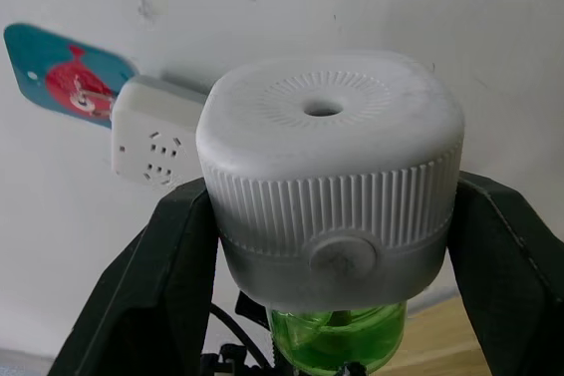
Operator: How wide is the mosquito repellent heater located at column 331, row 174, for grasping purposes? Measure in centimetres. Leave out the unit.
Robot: 5
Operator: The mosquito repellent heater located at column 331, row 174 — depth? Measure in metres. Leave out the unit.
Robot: 0.07
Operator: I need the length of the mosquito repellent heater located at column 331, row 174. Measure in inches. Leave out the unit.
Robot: 3
